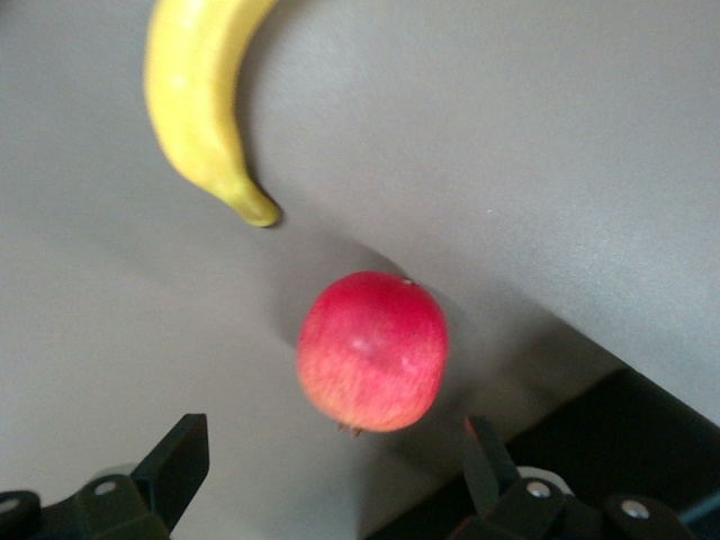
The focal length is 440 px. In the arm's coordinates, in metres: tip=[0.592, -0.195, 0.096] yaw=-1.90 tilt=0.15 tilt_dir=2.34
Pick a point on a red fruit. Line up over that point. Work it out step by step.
Red fruit: pixel (372, 351)
Where the gripper would land: (345, 400)
Gap right in the image ~ 0.012 m
Gap up in the image ~ 0.023 m
Image right, in the arm's axes = (cos(yaw), sin(yaw)) = (cos(-1.90), sin(-1.90)) = (-0.323, -0.946)
Image up, in the arm's axes = (-sin(yaw), cos(yaw)) = (0.946, -0.323)
Move = gap right * image right + gap up * image up = 0.012 * (-0.323, -0.946) + 0.023 * (0.946, -0.323) = (0.018, -0.019) m
Goal = tip + move = (0.592, -0.195) + (0.018, -0.019) = (0.610, -0.214) m
Distance to move = sqrt(0.018**2 + (-0.019)**2) = 0.026 m
Lined up before moving (within 0.02 m)? 0.026 >= 0.02, so no
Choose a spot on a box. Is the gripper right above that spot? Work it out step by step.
Box: pixel (641, 451)
Where the gripper would land: (345, 400)
Gap right in the image ~ 0.135 m
Gap up in the image ~ -0.028 m
Image right, in the arm's axes = (cos(yaw), sin(yaw)) = (cos(-1.90), sin(-1.90)) = (-0.323, -0.946)
Image up, in the arm's axes = (-sin(yaw), cos(yaw)) = (0.946, -0.323)
Move = gap right * image right + gap up * image up = 0.135 * (-0.323, -0.946) + (-0.028) * (0.946, -0.323) = (-0.070, -0.119) m
Goal = tip + move = (0.592, -0.195) + (-0.070, -0.119) = (0.522, -0.314) m
Distance to move = sqrt((-0.070)**2 + (-0.119)**2) = 0.138 m
Lined up (within 0.02 m)? 0.138 >= 0.02, so no
